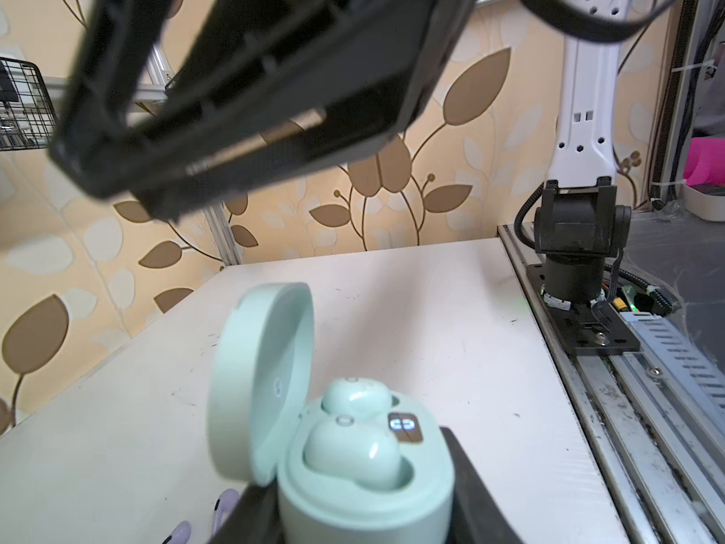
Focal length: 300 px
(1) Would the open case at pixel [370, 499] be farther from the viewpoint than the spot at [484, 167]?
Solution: No
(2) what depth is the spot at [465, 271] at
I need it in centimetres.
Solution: 54.6 centimetres
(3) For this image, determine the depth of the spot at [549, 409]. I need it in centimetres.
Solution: 28.4 centimetres
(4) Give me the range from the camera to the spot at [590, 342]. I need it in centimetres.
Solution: 32.8 centimetres
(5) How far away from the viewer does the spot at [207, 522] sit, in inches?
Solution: 10.3 inches
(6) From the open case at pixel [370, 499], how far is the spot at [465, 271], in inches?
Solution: 20.6 inches
